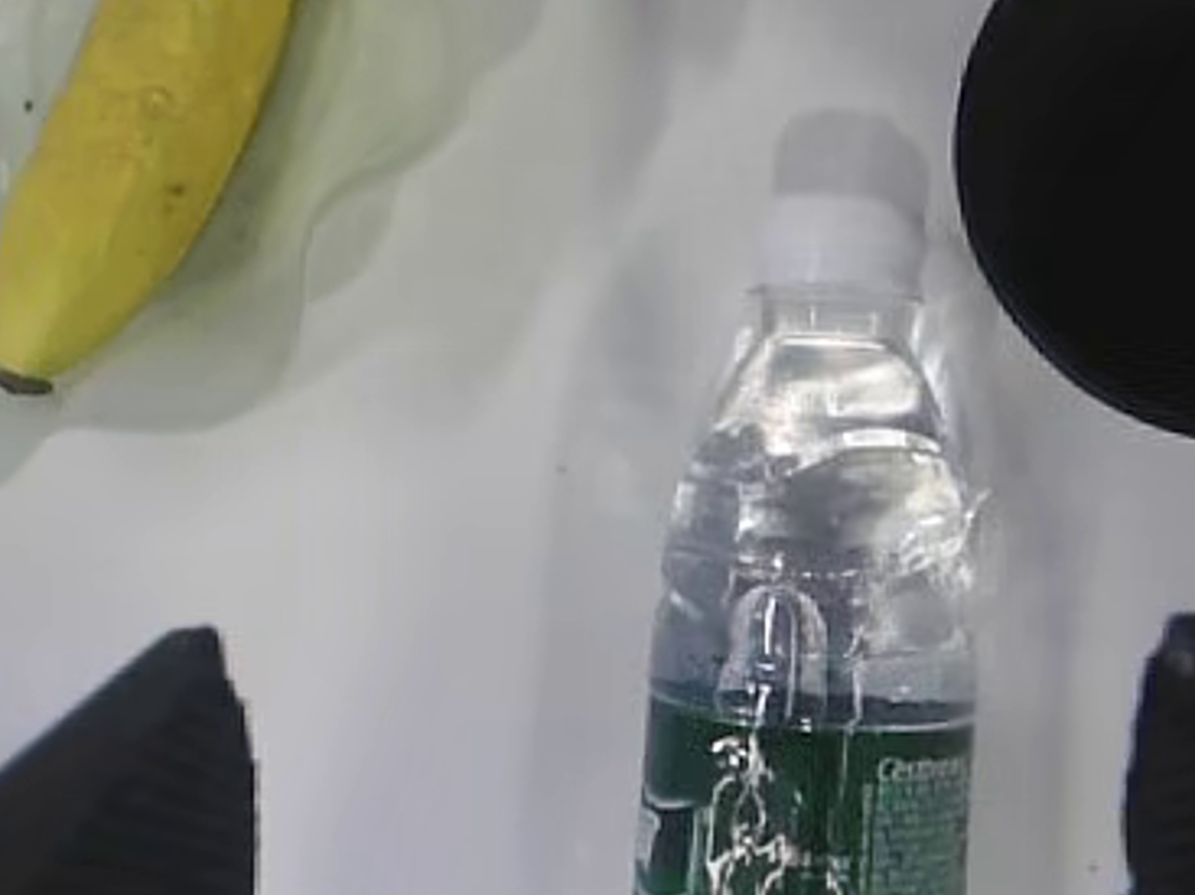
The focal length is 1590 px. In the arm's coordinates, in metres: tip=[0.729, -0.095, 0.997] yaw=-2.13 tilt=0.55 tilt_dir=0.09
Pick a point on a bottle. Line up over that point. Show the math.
Bottle: at (809, 802)
Going straight down, the gripper lands at: (1025, 462)
Error right in the picture ≈ -0.028 m
Error up in the picture ≈ -0.053 m
Picture right, in the arm's axes = (cos(yaw), sin(yaw)) = (cos(-2.13), sin(-2.13)) = (-0.531, -0.848)
Picture up, in the arm's axes = (-sin(yaw), cos(yaw)) = (0.848, -0.531)
Move = error right × picture right + error up × picture up = -0.028 × (-0.531, -0.848) + (-0.053) × (0.848, -0.531) = (-0.030, 0.052) m
Goal = tip + move = (0.729, -0.095) + (-0.030, 0.052) = (0.699, -0.043) m
Distance to move = √((-0.030)² + 0.052²) = 0.060 m
Lined up before the move (within 0.02 m)? 0.060 ≥ 0.02, so no
